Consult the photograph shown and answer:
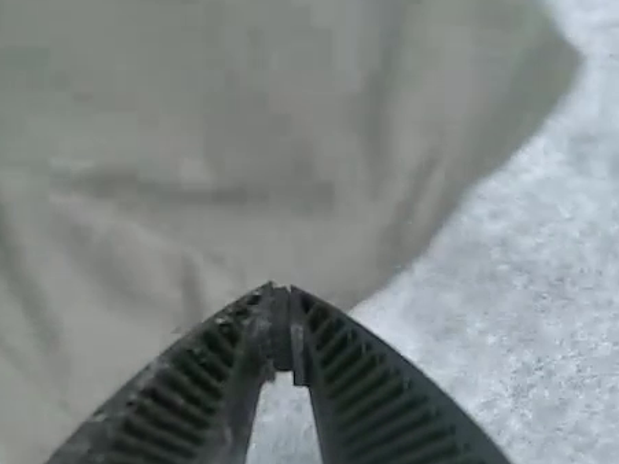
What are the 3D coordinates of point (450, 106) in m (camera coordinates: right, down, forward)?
(0.044, -0.039, 0.195)

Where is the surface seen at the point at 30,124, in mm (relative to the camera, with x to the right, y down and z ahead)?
(-79, -31, 177)

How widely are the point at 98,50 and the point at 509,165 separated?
13.1 centimetres

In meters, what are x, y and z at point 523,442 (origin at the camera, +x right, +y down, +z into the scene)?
(0.083, 0.082, 0.244)

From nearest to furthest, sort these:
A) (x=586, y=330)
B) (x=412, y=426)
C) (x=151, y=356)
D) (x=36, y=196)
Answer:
1. (x=412, y=426)
2. (x=36, y=196)
3. (x=151, y=356)
4. (x=586, y=330)

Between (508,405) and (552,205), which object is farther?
(508,405)

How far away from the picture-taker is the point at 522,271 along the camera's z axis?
218mm

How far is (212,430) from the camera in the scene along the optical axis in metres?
0.093

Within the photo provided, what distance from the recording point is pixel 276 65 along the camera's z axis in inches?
7.17

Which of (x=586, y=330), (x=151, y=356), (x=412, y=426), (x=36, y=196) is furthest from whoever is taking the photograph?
(x=586, y=330)

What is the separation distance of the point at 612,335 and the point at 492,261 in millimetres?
60

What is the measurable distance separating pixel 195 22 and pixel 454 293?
122 mm

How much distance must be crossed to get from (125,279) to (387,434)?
0.412ft

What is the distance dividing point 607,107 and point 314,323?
0.136 m

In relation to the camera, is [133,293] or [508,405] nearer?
[133,293]

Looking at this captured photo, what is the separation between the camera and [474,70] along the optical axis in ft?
0.631

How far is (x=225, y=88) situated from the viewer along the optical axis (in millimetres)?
182

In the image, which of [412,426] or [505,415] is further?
[505,415]

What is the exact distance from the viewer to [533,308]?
22.3 centimetres

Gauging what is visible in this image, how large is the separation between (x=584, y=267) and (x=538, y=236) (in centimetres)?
2.2

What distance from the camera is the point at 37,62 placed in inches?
6.78

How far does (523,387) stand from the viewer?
23.5cm

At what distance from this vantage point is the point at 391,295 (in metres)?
0.214
